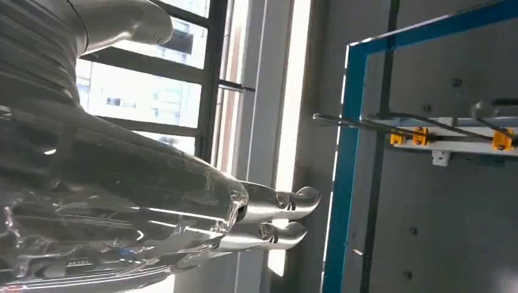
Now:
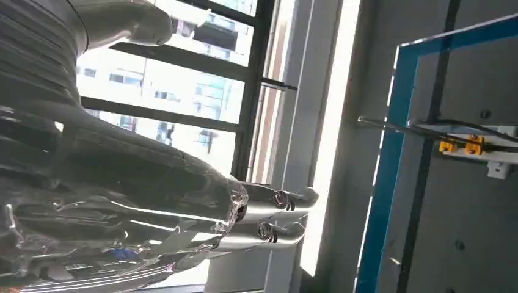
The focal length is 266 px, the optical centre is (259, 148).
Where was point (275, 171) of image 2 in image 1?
[238, 172]
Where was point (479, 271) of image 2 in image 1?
[431, 252]
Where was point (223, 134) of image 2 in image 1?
[183, 139]
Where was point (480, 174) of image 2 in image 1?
[426, 163]
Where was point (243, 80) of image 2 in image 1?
[200, 84]
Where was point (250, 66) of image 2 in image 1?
[206, 68]
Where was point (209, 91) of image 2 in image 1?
[166, 95]
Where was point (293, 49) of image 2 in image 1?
[249, 50]
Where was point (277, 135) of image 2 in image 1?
[237, 138]
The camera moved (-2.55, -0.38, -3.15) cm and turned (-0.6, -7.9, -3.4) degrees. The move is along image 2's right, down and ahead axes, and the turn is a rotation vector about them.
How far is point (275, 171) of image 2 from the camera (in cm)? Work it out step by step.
Same point in image 1: (238, 172)
Lens distortion: small
With the camera's turn undone = (238, 172) rotated by (0.6, 7.9, 3.4) degrees = (273, 169)
Disparity in x = 273 − 275 = -2 px, too small to triangulate
Depth by eye ≈ 323.7 cm
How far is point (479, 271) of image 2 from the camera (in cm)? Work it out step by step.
Same point in image 1: (431, 252)
Lens distortion: small
With the camera's turn undone = (431, 252) rotated by (0.6, 7.9, 3.4) degrees = (480, 272)
Disparity in x = 480 − 479 = 1 px, too small to triangulate
Depth by eye ≈ 187.5 cm
